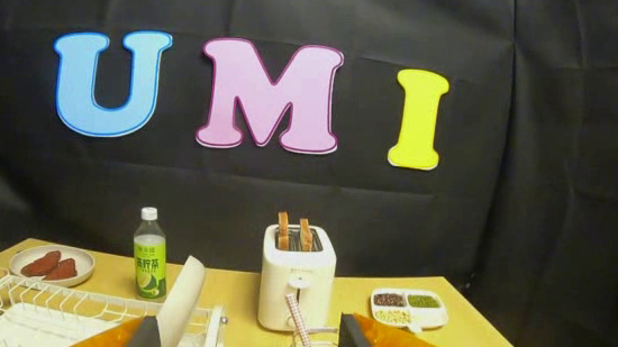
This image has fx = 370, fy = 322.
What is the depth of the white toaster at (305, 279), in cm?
59.6
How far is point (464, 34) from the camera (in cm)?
89.3
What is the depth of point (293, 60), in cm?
87.2
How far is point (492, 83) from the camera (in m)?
0.915
